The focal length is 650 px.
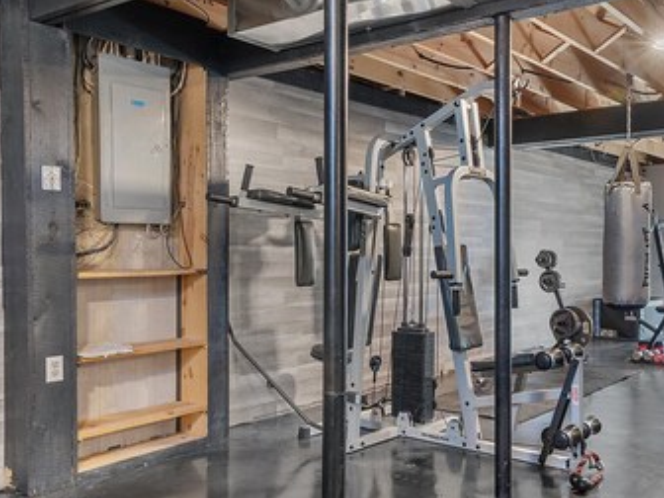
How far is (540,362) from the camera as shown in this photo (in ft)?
11.7

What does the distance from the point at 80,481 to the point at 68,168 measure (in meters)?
1.61

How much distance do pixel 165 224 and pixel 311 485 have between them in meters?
1.80

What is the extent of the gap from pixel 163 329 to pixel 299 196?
1.29 m

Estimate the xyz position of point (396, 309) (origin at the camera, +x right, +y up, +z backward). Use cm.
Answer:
(60, -54, -583)

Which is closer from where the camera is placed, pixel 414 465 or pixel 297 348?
pixel 414 465

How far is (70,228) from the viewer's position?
11.8 feet

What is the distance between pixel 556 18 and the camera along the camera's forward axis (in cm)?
415

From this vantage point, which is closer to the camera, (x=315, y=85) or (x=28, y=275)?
(x=28, y=275)

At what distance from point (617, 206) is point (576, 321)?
265 cm

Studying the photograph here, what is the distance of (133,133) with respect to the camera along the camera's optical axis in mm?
3993

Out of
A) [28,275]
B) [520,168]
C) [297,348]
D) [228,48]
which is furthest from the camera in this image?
[520,168]

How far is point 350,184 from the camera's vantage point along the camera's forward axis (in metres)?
4.19

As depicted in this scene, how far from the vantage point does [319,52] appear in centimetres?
378

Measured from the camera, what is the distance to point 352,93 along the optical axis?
5.49 meters

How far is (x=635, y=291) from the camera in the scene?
5.65 m

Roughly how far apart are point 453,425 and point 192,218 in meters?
2.09

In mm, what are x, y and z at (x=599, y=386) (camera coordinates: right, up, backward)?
(2400, -1237, -5470)

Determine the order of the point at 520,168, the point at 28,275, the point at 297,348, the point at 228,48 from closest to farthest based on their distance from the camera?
the point at 28,275, the point at 228,48, the point at 297,348, the point at 520,168

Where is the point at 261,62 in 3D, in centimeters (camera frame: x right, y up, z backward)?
(-40, 114, -411)

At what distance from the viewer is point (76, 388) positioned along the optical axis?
363 cm

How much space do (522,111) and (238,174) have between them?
127 inches

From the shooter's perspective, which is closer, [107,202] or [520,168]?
[107,202]
